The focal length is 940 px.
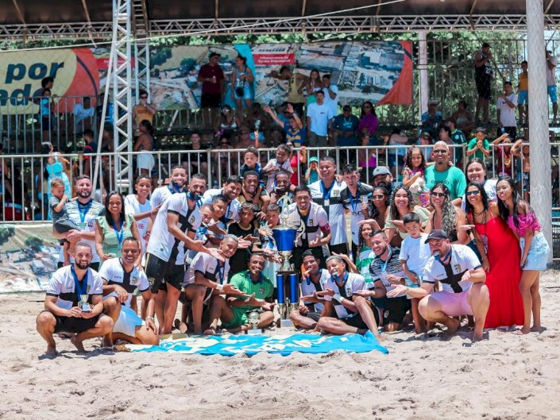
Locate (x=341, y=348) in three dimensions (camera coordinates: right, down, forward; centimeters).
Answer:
(56, 127, 854)

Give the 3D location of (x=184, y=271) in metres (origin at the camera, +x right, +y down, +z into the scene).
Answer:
(-1.01, 0.65, 9.88)

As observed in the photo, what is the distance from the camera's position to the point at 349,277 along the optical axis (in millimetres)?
9458

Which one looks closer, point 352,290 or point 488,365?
point 488,365

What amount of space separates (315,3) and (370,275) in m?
7.93

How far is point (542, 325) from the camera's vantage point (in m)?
9.26

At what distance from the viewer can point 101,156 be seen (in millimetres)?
13575

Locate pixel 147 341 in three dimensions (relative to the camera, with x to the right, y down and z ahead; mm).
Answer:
(-1282, 1267, 9038)

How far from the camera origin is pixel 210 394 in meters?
7.22

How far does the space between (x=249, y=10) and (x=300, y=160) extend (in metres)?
4.33

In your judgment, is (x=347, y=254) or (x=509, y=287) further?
(x=347, y=254)

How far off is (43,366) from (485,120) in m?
12.0

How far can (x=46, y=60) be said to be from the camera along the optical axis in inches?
693

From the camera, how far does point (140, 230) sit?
1125 centimetres

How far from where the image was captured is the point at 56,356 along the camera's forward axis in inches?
337

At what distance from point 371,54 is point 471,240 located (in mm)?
8914

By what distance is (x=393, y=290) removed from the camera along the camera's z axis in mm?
8953

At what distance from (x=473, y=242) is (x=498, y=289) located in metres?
0.63

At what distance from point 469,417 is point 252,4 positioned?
11.3 metres

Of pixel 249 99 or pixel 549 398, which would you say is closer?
pixel 549 398

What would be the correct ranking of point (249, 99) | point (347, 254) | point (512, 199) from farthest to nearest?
1. point (249, 99)
2. point (347, 254)
3. point (512, 199)

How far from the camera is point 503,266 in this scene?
30.0ft

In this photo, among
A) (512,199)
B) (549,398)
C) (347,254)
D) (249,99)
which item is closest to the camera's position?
(549,398)
